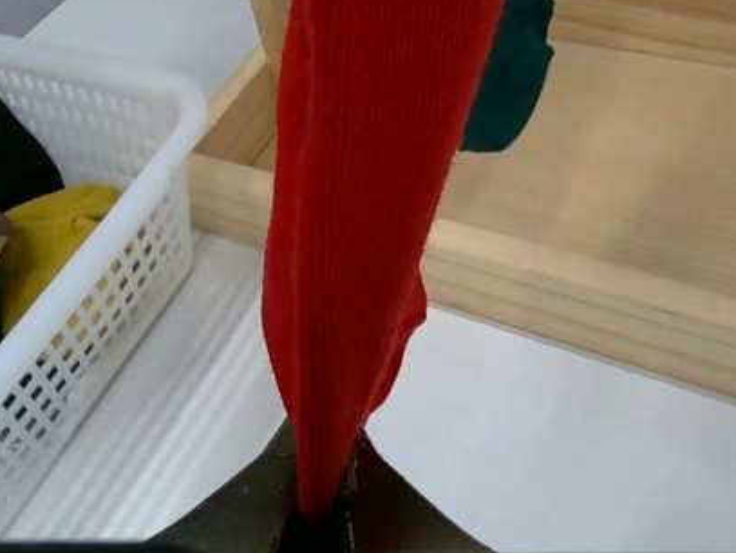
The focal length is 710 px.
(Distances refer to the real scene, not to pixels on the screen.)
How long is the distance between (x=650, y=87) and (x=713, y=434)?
0.734 feet

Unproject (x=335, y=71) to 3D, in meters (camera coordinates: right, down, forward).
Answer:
(-0.003, -0.020, 0.069)

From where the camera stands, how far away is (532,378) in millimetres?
330

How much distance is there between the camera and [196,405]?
0.35m

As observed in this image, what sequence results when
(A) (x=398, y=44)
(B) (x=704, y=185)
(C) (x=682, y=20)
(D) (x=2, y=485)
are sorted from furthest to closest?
1. (C) (x=682, y=20)
2. (B) (x=704, y=185)
3. (D) (x=2, y=485)
4. (A) (x=398, y=44)

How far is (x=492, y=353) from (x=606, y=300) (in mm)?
63

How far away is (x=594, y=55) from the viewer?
1.506ft

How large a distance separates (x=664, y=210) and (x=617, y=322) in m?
0.10

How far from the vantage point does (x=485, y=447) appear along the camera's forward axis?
0.31 m

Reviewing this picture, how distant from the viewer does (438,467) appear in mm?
310

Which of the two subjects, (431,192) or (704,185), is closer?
(431,192)

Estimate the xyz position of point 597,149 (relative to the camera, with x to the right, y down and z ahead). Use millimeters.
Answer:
(129, -72, 409)

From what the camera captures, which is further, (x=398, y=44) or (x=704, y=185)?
(x=704, y=185)

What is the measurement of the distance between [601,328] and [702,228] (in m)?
0.10

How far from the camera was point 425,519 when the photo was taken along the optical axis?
0.09m

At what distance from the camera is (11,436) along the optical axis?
28.4 centimetres

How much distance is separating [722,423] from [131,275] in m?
0.27

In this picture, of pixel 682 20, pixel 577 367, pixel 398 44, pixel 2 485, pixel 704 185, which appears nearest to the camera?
pixel 398 44

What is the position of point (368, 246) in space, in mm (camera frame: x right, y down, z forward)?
(0, -3, 80)

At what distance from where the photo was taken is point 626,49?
455mm

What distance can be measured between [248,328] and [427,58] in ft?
1.02

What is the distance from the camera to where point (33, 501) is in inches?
12.79

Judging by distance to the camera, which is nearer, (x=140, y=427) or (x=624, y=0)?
(x=140, y=427)
